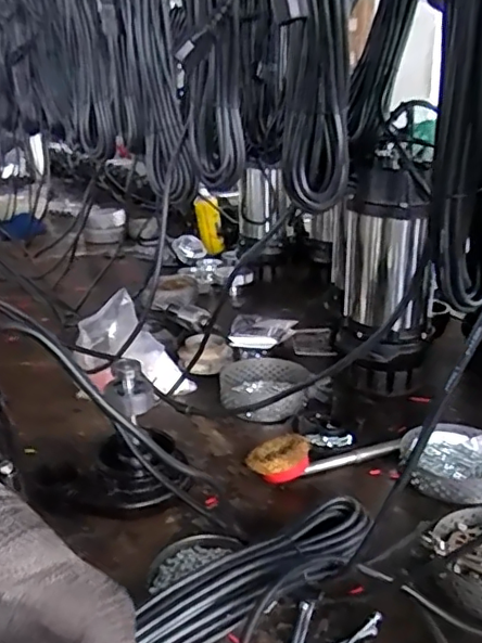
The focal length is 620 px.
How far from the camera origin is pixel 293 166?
0.584 metres

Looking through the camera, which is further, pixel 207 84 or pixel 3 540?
pixel 207 84

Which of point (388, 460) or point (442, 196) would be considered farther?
point (388, 460)

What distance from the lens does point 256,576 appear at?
493mm

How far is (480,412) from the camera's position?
88.3 cm

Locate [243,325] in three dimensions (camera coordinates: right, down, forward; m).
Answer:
(0.007, 0.010, 1.170)

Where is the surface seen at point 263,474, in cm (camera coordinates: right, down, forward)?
(2.6, 18.0, 71.6)

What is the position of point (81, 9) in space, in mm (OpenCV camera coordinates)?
(-244, -481, 1046)

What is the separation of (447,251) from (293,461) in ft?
1.196

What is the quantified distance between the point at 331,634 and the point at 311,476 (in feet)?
0.770

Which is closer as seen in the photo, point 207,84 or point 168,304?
point 207,84

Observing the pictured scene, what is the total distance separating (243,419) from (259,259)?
698 mm

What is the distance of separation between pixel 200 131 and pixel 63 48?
613 millimetres

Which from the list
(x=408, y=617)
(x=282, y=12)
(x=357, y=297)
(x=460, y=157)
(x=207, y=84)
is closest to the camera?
(x=460, y=157)

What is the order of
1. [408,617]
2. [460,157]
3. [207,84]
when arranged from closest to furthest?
[460,157]
[408,617]
[207,84]

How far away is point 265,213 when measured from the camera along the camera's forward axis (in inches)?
58.74

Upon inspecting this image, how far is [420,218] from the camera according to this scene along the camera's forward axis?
861 mm

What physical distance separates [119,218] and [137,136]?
3.240 ft

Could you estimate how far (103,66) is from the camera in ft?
3.411

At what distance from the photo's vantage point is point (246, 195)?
148.6cm

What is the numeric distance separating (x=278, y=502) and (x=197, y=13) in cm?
54.0

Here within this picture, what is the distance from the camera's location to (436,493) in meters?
0.691

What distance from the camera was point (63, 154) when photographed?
9.154 ft
